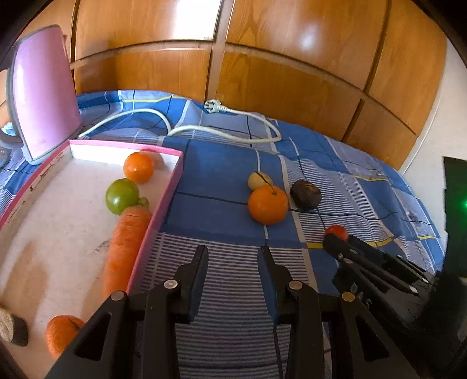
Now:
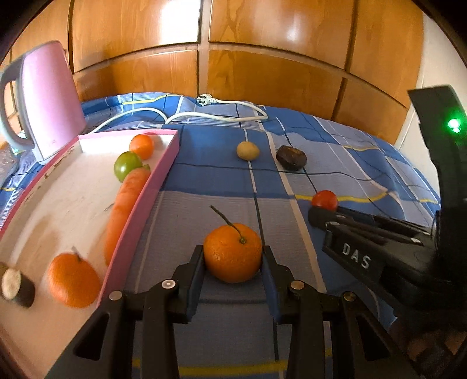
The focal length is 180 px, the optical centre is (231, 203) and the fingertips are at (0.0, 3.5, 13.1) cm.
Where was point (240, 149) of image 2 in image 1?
[252, 180]
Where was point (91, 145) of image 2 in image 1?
[83, 152]
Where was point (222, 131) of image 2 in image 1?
[232, 151]
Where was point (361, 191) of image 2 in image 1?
[369, 233]
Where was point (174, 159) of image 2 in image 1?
[177, 187]
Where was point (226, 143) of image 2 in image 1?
[235, 168]
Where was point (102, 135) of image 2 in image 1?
[96, 144]
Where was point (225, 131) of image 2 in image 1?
[235, 150]
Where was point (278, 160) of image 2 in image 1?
[291, 196]
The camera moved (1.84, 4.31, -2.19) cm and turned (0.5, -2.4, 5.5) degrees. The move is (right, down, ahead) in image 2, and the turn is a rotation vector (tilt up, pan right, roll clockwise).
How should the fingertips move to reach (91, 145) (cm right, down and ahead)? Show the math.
In image 1: (83, 152)
Lens distortion: too large to triangulate
Depth: about 20.8 cm
Right of the camera: about -22.0 cm
Down from the camera: about -9.1 cm
From the fingertips = (right, down, depth) - fingertips = (-22.0, -9.1, 20.8) - (0.0, 3.5, 13.1) = (-22.0, -12.6, 7.7) cm
Between the fingers? no
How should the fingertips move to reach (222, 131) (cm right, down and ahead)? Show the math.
In image 1: (232, 151)
Lens distortion: too large to triangulate
Depth: about 25.9 cm
Right of the camera: about -1.4 cm
Down from the camera: about -10.9 cm
From the fingertips = (right, down, depth) - fingertips = (-1.4, -10.9, 25.9) - (0.0, 3.5, 13.1) = (-1.4, -14.4, 12.8) cm
Between the fingers? no
